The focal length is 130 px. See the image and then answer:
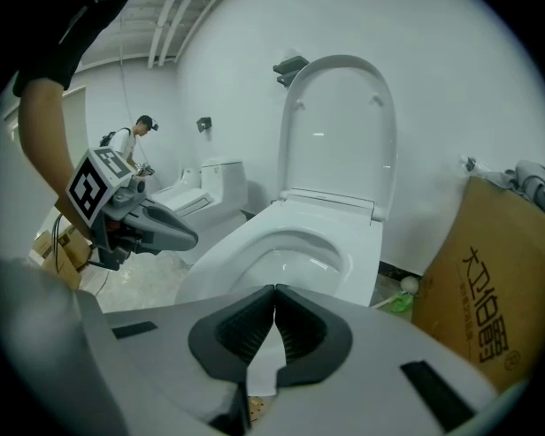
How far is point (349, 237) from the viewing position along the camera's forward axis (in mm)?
299

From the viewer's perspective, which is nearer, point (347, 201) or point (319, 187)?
point (347, 201)

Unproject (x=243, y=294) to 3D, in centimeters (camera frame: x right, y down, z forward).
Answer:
(-2.2, 5.8, 9.1)

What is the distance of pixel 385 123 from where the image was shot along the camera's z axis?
10.14 inches

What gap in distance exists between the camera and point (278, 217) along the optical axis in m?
0.43

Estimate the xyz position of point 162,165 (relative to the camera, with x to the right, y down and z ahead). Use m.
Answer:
(-1.744, -0.822, 1.691)

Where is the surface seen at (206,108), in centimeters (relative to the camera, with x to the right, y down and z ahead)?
(-73.2, -120.8, 114.2)

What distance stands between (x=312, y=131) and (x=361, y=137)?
0.16 metres

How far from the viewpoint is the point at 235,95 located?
82.6cm

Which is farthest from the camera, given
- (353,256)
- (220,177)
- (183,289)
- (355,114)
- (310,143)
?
(220,177)

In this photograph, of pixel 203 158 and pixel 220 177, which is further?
pixel 203 158

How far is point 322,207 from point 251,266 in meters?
0.29

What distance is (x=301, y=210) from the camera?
439 mm

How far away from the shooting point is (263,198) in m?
1.07

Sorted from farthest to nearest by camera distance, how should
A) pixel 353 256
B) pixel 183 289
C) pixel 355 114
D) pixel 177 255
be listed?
1. pixel 177 255
2. pixel 355 114
3. pixel 353 256
4. pixel 183 289

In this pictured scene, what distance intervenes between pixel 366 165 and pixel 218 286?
0.51 m

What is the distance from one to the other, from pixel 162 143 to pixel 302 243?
253.9cm

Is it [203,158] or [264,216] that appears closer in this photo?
[264,216]

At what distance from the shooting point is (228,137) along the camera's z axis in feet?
3.54

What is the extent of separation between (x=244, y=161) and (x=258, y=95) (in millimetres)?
509

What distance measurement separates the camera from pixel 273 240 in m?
0.40

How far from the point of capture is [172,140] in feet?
5.60

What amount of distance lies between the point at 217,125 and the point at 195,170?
592mm
